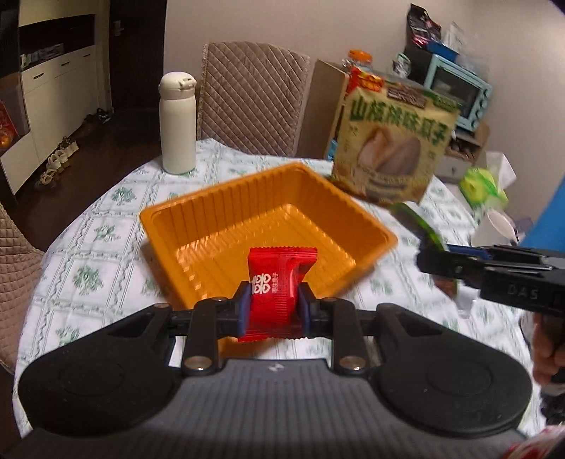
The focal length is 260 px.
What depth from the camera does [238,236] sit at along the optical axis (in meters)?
0.383

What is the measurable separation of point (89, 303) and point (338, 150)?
1.498ft

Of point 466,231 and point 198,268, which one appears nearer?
point 198,268

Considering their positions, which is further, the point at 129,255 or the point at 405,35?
the point at 405,35

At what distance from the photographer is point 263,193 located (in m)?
0.409

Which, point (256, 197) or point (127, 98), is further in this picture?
point (127, 98)

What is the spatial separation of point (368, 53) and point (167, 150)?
45.74 inches

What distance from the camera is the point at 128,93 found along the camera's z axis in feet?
7.786

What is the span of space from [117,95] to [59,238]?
2959mm

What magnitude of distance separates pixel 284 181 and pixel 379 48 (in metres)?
1.147

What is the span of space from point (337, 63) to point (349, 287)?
3.829ft

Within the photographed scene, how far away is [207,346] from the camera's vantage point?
68 millimetres

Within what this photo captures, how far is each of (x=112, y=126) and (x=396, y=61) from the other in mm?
2580

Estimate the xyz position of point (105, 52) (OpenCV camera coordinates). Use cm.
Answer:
(-184.7, -186.1, 194.8)

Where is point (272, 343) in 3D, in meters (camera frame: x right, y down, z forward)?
(-0.003, 0.134, 0.272)

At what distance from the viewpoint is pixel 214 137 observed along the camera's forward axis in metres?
1.090

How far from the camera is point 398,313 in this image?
0.279 feet

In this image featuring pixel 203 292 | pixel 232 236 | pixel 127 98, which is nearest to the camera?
pixel 203 292

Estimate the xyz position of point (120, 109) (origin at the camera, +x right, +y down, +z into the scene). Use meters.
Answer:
(-1.835, -1.342, 2.501)

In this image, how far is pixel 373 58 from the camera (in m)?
1.079

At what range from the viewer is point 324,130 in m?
1.057

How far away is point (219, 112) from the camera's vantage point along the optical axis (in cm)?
102.3

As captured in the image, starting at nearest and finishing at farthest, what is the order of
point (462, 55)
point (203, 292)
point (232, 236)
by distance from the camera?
1. point (203, 292)
2. point (232, 236)
3. point (462, 55)
